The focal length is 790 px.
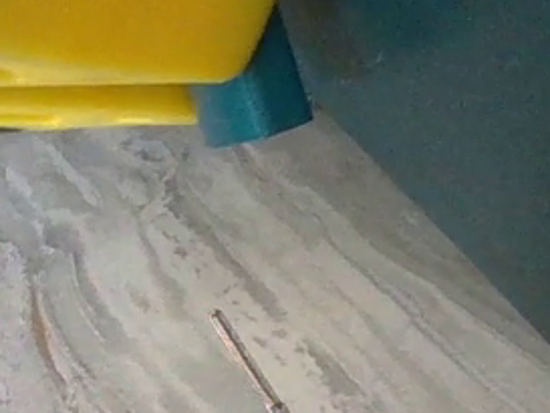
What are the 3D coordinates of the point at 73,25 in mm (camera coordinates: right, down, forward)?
(-18, -16, 73)

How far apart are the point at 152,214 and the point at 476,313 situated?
0.073m

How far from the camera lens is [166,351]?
0.486 feet

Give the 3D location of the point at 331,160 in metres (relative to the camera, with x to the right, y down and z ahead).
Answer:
(0.011, -0.009, 0.152)

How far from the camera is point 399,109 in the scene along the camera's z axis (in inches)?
4.11

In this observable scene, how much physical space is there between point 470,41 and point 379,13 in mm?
19

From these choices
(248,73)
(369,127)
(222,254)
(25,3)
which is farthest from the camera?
(222,254)

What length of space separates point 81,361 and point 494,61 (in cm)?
11.2

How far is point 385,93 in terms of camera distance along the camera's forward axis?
105mm

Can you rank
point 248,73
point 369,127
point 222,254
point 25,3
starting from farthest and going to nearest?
point 222,254, point 369,127, point 248,73, point 25,3

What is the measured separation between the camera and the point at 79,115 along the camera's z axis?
0.358 feet

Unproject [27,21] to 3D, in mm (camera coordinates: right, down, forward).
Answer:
(-21, -16, 70)

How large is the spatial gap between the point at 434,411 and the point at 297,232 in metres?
0.044

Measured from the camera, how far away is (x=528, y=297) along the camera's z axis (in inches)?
4.04

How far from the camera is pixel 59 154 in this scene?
188 mm

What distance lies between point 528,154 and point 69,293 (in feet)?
0.376

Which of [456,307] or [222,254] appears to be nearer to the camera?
[456,307]

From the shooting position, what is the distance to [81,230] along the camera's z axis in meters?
0.173

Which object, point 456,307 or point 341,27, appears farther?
point 456,307

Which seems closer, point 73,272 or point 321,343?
point 321,343

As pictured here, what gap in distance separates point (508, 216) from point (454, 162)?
0.010 meters

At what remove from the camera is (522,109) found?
2.81 inches

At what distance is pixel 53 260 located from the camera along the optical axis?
172 millimetres
